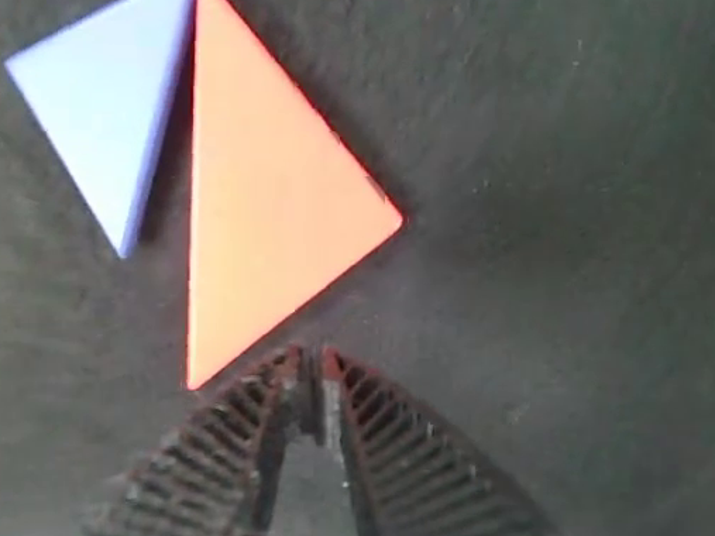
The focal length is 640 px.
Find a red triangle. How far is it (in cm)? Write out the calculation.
Location: (288, 212)
Edges: (192, 183), (375, 188)
Size in the image = √((375 − 192)² + (188 − 183)²) = 183 px
Actual size ≈ 4.3 cm
Distance = focal length × actual size ÷ size in the image = 640 × 4.3 ÷ 183 = 15.0 cm
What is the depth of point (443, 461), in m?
0.097
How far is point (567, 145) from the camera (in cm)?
15.1
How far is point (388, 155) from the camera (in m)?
0.149
